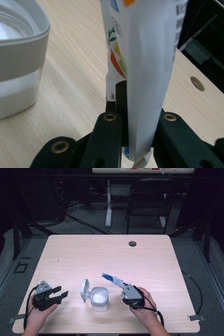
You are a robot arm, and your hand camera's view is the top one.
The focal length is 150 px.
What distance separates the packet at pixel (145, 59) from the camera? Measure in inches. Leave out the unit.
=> 1.9
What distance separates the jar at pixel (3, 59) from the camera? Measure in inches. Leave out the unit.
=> 3.7
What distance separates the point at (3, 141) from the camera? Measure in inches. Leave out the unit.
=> 5.8
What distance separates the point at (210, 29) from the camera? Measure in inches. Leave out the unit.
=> 52.7
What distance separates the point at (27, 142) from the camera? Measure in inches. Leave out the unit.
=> 6.1
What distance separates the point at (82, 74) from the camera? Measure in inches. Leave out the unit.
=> 9.4
